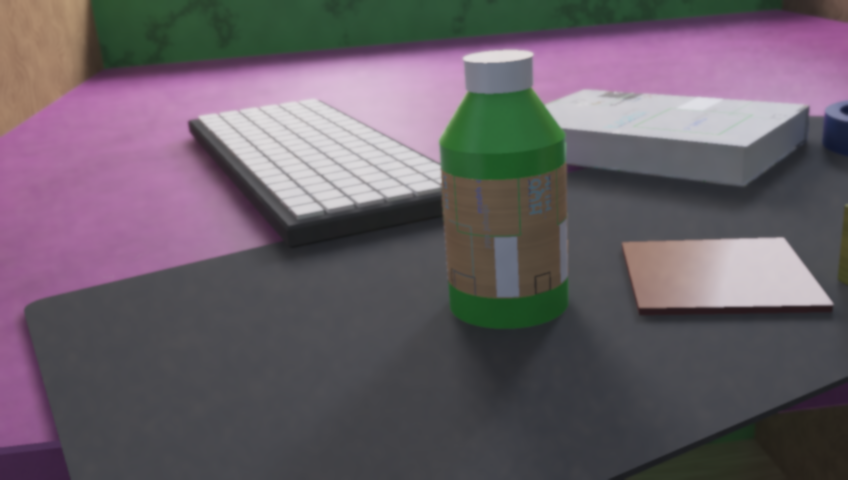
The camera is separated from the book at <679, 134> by 58.7 cm.
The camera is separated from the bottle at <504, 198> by 37.3 cm.
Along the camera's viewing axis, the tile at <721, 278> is 41.9 cm out.
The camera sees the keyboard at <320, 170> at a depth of 60.4 cm.
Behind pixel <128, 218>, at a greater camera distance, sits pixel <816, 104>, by 16.4 cm.
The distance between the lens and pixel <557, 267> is 39.4 cm.
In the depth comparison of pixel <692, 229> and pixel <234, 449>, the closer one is pixel <234, 449>.
